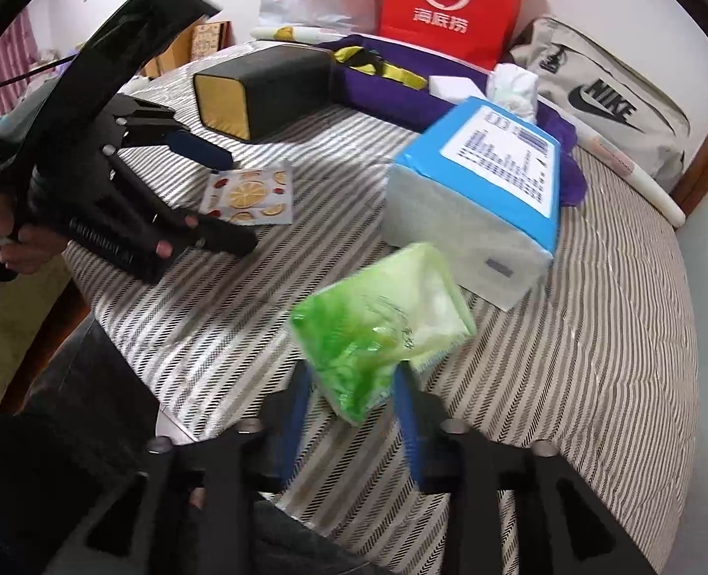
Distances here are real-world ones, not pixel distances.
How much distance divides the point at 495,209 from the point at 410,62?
0.392 meters

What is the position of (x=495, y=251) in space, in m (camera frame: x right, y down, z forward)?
(0.068, -0.017, 0.133)

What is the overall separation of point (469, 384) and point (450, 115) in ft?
0.516

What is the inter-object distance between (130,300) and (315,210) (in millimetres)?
127

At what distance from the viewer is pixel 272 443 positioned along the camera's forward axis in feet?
0.227

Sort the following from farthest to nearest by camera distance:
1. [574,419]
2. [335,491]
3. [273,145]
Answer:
1. [273,145]
2. [574,419]
3. [335,491]

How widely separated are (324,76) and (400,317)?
0.252 metres

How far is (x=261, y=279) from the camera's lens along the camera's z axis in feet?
0.510

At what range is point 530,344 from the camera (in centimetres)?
15.0

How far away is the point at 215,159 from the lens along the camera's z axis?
0.194m

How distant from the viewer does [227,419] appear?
0.116 metres

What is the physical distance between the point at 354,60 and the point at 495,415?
36.9cm

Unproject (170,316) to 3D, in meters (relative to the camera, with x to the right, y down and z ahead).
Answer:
(-0.097, 0.015, 0.138)

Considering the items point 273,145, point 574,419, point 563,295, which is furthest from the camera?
point 273,145

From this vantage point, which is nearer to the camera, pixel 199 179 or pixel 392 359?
pixel 392 359

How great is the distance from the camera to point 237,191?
190 mm

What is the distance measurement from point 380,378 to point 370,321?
2.1 cm

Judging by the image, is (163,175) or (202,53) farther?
(202,53)

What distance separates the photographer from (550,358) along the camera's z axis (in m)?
0.146

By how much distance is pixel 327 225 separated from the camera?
0.589 ft

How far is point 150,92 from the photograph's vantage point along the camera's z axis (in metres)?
0.308

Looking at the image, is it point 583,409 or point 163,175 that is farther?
point 163,175

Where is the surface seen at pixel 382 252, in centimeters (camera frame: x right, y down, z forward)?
(1.7, -2.0, 17.2)
